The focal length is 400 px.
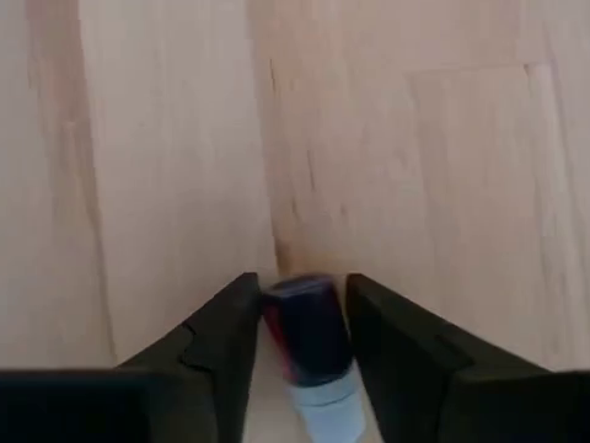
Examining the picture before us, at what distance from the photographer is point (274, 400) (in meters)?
0.10

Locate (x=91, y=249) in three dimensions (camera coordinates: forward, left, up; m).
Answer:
(0.099, 0.053, -0.007)

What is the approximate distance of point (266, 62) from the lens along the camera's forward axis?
10.8cm

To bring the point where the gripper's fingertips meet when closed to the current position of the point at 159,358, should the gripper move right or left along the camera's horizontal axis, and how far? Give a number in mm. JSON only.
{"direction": "left", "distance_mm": 23}

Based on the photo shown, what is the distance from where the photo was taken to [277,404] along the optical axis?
0.10 m

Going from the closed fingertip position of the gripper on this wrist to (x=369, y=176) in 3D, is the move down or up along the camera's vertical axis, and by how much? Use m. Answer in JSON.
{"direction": "up", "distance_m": 0.033}

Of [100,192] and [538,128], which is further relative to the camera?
[538,128]

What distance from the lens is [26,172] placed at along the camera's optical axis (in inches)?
3.81

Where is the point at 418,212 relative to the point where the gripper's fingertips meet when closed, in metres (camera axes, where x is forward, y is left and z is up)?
(0.005, -0.033, 0.023)

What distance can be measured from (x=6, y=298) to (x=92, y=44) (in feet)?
0.23

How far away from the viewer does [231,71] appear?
107mm

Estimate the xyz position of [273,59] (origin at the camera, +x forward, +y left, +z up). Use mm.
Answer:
(109, 6, 44)

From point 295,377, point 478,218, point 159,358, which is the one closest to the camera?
point 159,358

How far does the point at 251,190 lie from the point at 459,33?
0.08m

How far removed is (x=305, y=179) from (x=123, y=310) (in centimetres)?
6.0

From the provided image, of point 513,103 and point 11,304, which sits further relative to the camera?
point 513,103

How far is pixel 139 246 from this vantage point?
3.99 inches

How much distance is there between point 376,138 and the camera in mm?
114

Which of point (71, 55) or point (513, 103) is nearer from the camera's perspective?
point (71, 55)

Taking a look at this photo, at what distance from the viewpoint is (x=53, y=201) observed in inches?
3.85

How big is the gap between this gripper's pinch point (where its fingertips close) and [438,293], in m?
0.04

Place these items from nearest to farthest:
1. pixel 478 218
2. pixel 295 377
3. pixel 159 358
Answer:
1. pixel 159 358
2. pixel 295 377
3. pixel 478 218

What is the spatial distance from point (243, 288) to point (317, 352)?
0.075ft

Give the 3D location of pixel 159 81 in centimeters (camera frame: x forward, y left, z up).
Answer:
(10.3, 3.6, 3.7)

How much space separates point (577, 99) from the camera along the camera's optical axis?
125 millimetres

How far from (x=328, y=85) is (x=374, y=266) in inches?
2.04
